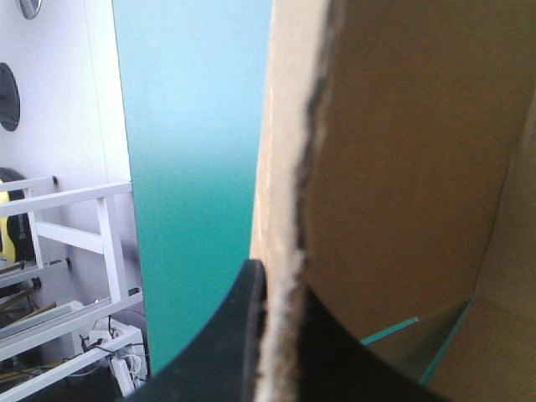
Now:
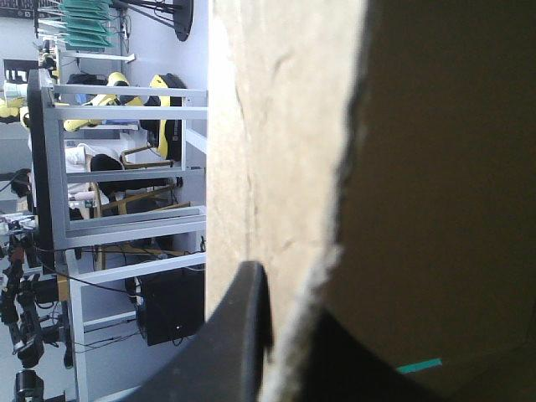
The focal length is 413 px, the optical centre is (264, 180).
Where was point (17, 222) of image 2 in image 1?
out of view
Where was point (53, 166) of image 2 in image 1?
out of view
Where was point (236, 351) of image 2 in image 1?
on the gripper
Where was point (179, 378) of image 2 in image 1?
on the gripper
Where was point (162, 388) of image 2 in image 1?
on the gripper
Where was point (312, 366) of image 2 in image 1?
on the gripper
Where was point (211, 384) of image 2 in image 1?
on the gripper
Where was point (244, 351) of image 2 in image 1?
on the gripper
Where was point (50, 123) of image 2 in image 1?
out of view
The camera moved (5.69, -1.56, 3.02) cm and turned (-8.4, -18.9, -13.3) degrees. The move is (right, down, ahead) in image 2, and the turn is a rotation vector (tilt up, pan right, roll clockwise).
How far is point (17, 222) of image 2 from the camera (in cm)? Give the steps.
Match in image 1: out of view, so can't triangulate
Depth ≈ 145.8 cm
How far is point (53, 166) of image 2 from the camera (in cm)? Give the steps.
Match in image 1: out of view, so can't triangulate
Depth ≈ 139.2 cm
